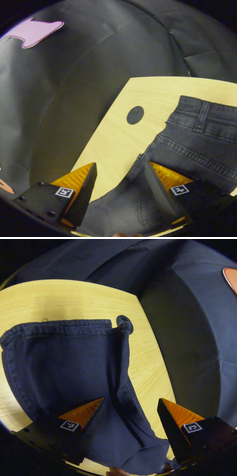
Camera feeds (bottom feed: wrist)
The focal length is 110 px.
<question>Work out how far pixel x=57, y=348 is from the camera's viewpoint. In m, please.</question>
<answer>Pixel x=57, y=348 sits about 0.119 m away.</answer>
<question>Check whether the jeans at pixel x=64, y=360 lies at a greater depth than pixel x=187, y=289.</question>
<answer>No</answer>
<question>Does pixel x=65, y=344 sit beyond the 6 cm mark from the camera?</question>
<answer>Yes</answer>
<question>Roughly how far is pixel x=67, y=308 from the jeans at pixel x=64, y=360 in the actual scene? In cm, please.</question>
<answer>It comes to 10.0 cm.</answer>
